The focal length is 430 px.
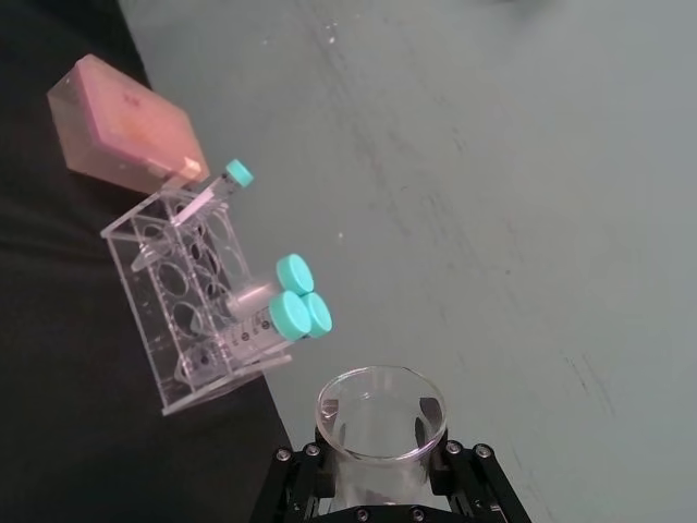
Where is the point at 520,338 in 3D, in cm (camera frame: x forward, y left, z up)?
(61.5, -24.7, -10.9)

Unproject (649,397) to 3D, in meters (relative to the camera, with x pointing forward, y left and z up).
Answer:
(0.553, -0.393, -0.176)

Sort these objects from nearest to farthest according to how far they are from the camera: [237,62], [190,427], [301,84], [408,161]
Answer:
[190,427] < [408,161] < [301,84] < [237,62]

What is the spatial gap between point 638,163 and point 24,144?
0.686 meters

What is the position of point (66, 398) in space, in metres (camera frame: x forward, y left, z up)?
(0.264, 0.175, -0.084)

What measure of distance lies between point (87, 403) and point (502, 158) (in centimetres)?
59.4

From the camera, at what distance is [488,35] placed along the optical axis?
0.658 meters

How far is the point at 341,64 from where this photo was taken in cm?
74.9

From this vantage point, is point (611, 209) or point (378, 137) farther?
point (378, 137)

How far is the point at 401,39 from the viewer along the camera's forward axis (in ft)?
2.331

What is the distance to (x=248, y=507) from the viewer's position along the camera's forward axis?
347 millimetres

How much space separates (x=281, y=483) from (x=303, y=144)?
0.702 m

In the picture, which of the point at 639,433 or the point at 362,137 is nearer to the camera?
the point at 639,433

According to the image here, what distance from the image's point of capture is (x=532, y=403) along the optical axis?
1.983 ft

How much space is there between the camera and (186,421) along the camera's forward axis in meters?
0.334

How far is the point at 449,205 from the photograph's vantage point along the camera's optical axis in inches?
26.14

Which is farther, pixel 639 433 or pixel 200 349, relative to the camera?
pixel 639 433

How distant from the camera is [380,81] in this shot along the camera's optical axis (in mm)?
720

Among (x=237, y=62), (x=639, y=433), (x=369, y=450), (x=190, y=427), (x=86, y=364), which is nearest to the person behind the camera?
(x=369, y=450)

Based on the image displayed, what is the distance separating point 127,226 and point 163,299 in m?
0.076

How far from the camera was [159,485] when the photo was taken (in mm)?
291

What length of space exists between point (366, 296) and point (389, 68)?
38.4 centimetres

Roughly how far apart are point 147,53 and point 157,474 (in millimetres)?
929
